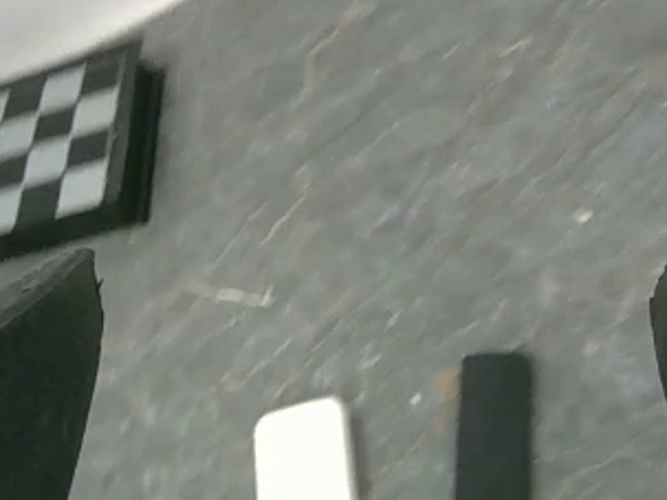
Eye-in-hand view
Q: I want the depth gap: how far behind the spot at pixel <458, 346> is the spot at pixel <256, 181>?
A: About 0.126 m
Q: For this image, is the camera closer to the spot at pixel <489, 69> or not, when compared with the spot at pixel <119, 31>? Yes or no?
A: Yes
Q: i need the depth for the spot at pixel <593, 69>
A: About 0.605 m
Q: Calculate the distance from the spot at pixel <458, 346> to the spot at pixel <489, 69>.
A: About 0.205 m
